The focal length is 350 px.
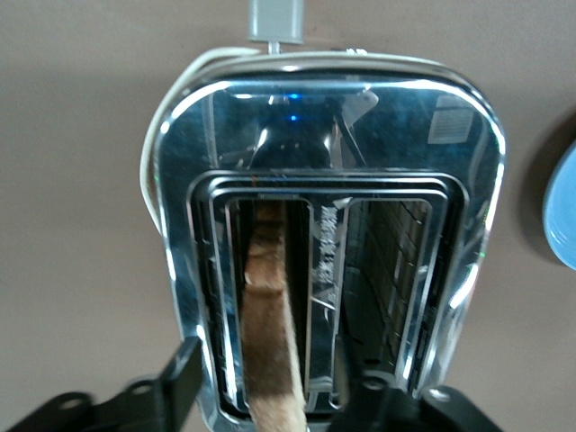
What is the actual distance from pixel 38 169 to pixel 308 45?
0.906 ft

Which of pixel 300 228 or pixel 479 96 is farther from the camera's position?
pixel 300 228

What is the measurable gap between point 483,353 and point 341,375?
40.3cm

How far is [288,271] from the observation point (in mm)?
170

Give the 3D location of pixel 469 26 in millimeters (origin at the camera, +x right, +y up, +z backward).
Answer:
(144, 156, -278)

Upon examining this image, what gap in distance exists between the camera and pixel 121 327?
419mm

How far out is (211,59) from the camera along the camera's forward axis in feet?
0.943

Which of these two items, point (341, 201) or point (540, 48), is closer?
point (341, 201)

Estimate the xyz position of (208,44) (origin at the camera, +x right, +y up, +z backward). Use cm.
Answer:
(-6.8, 14.4, -28.4)

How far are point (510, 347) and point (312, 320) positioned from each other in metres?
0.389

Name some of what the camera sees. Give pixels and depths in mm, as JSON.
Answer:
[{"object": "toast slice", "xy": [270, 351], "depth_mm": 136}]

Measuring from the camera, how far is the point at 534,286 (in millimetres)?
395

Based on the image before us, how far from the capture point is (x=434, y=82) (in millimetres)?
128

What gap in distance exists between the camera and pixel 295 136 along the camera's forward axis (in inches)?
5.33

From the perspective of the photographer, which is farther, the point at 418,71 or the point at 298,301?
the point at 298,301

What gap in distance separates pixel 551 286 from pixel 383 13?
1.145ft

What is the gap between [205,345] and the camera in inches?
7.29

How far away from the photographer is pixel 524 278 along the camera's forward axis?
1.278 feet
